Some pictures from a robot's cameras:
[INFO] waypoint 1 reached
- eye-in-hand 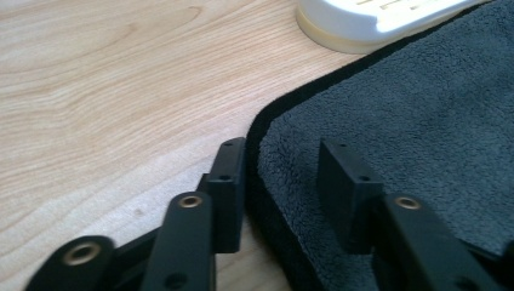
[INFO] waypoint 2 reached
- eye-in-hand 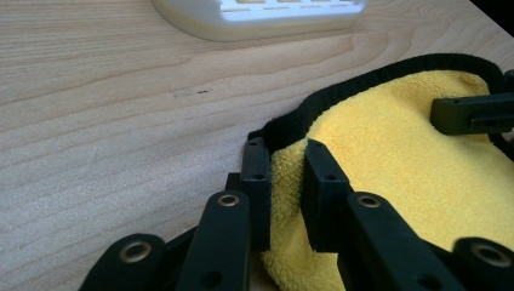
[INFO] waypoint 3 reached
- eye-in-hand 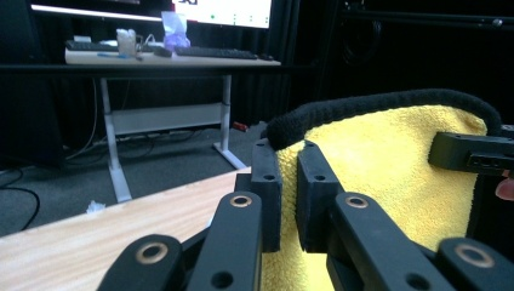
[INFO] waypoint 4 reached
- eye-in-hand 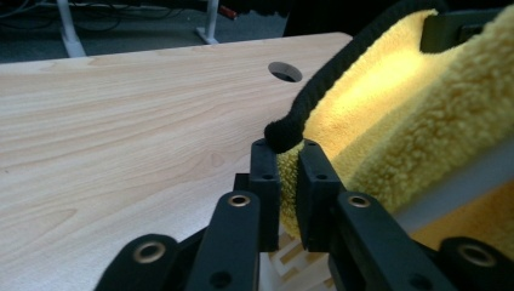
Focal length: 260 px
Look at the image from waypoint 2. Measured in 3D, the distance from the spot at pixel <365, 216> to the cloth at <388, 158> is 7.4 cm.
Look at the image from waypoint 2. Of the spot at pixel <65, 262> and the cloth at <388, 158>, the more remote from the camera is the cloth at <388, 158>.
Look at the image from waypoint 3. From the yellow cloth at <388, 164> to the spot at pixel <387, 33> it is 132.4 cm.
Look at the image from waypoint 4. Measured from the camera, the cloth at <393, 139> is 8.4 cm away.
